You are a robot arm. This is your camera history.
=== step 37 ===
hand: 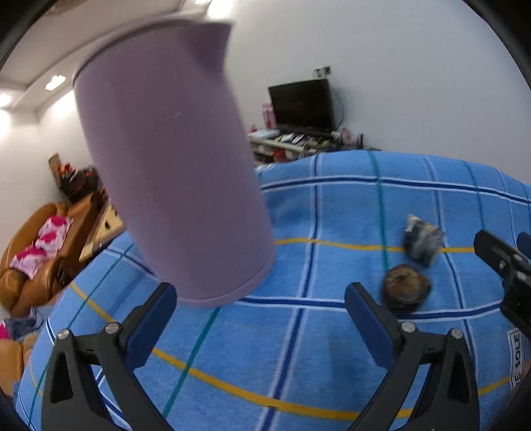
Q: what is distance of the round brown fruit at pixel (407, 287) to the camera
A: 11.6 centimeters
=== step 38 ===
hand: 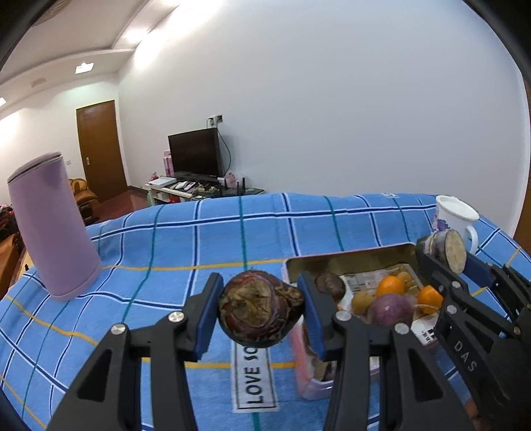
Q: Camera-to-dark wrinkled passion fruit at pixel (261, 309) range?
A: 9.1 centimeters
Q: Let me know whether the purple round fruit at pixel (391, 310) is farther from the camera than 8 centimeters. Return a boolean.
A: true
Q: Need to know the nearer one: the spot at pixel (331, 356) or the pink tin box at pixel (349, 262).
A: the spot at pixel (331, 356)
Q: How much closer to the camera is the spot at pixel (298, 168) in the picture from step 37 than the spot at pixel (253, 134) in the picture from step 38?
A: 124.5 centimeters
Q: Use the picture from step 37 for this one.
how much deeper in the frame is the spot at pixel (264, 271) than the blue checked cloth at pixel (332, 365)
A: 7.6 centimeters
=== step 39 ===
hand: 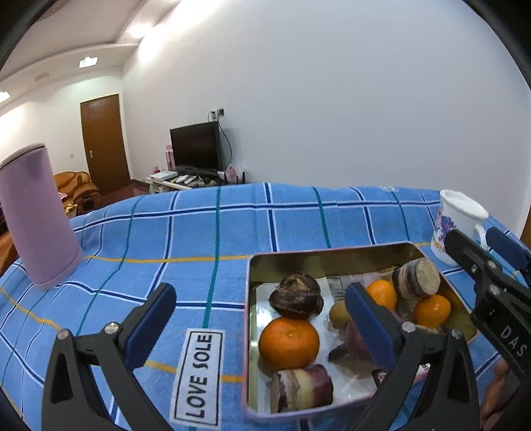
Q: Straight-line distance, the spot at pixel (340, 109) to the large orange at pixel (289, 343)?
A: 127.9 centimeters
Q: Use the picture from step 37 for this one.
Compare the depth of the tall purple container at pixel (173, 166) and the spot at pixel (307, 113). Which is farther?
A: the spot at pixel (307, 113)
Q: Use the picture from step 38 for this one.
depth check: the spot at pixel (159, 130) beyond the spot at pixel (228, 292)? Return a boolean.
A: true
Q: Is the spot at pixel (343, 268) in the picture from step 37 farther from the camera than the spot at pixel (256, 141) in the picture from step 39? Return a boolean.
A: false
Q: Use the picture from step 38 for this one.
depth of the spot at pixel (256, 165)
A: 160.1 centimeters
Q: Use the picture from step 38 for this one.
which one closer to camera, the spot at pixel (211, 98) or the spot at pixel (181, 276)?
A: the spot at pixel (181, 276)
